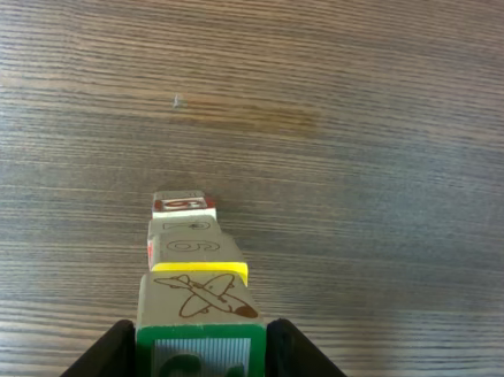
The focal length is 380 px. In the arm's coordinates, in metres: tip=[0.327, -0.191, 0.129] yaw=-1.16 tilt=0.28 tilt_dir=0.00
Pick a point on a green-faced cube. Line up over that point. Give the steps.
Green-faced cube: at (199, 317)
Spot straight below the gripper: (203, 339)
Offset right in the image ≈ -0.002 m
Offset up in the image ≈ 0.008 m
Image right, in the arm's axes = (cos(yaw), sin(yaw)) = (cos(-1.16), sin(-1.16)) = (0.399, -0.917)
Image up, in the arm's axes = (-sin(yaw), cos(yaw)) = (0.917, 0.399)
Move = offset right · image right + offset up · image up = -0.002 · (0.399, -0.917) + 0.008 · (0.917, 0.399) = (0.007, 0.005) m
Target = tip + move = (0.327, -0.191) + (0.007, 0.005) = (0.334, -0.186) m
Distance to move = √(0.007² + 0.005²) = 0.009 m
Already lined up (within 0.02 m)? 0.009 < 0.02, so yes
